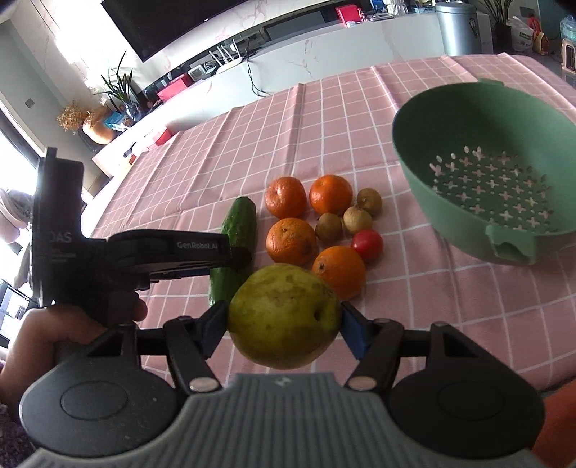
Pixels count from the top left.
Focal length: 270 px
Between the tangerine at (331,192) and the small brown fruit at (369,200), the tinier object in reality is the small brown fruit.
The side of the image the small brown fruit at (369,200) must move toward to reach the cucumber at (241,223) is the left.
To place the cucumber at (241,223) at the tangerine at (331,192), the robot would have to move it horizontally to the right in the image.
